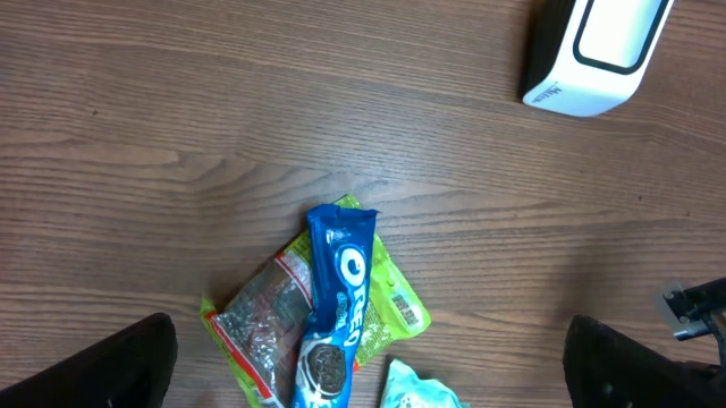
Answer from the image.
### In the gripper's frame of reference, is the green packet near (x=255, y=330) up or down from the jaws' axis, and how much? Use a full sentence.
The TCP, moving up or down in the gripper's own frame to center on the green packet near (x=255, y=330), needs to go 0.143 metres down.

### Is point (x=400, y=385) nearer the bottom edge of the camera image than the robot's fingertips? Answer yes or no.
Yes.

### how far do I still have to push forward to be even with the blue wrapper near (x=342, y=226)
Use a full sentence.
Ignoring sideways offset, the blue wrapper near (x=342, y=226) is ahead of the fingertips along the gripper's pointing direction by 0.180 metres.

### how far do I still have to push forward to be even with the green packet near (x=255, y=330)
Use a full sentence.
Ignoring sideways offset, the green packet near (x=255, y=330) is ahead of the fingertips along the gripper's pointing direction by 0.144 metres.

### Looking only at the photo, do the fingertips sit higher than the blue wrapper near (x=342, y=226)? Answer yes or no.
No.

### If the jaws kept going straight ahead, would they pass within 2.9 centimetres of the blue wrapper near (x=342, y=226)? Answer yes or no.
no

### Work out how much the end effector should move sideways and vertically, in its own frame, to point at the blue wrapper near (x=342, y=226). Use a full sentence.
To line the gripper up with the blue wrapper near (x=342, y=226) in its own frame, it should move 0.018 metres to the left and 0.069 metres down.

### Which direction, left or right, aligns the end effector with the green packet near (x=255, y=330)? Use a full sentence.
The side of the gripper that the green packet near (x=255, y=330) is on is the left.

